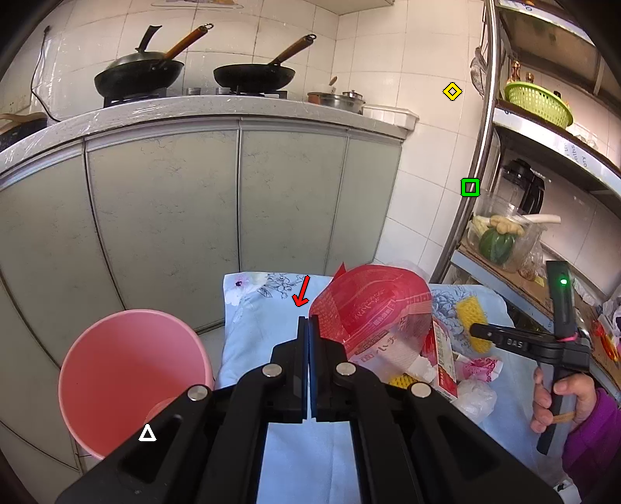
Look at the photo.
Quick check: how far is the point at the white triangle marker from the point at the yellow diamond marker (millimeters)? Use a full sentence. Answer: In the real scene, the point at the white triangle marker and the point at the yellow diamond marker are separated by 1184 mm, point to point.
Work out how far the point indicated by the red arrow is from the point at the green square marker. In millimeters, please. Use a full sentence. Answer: The real-world distance between the point indicated by the red arrow and the point at the green square marker is approximately 495 mm.
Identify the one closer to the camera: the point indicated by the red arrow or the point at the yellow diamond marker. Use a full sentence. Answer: For the point indicated by the red arrow versus the point at the yellow diamond marker, closer to the camera is the point indicated by the red arrow.
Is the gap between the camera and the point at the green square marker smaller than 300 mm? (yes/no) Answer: No
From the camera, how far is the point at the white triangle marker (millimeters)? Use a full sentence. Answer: The point at the white triangle marker sits 42 mm from the camera.
